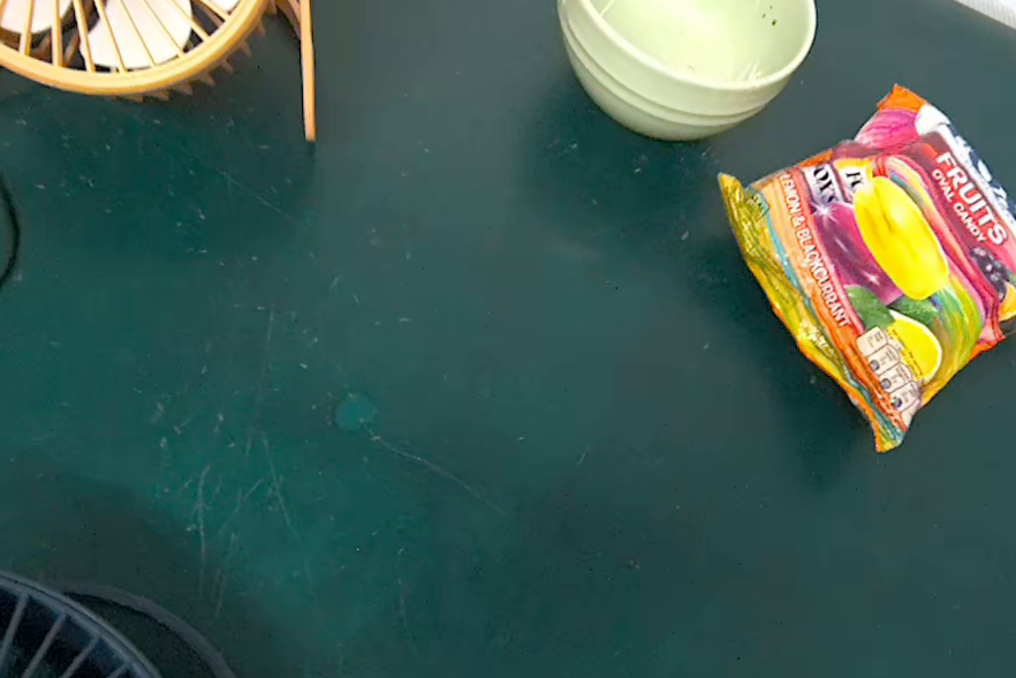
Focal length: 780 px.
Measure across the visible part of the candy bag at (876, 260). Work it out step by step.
True size ≈ 12.0 cm
Opposite edges: (787, 325), (991, 177)
Apparent size = √((991 − 787)² + (325 − 177)²) = 252 px
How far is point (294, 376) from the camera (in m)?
0.305
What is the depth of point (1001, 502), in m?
0.359
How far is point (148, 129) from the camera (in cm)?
33.4
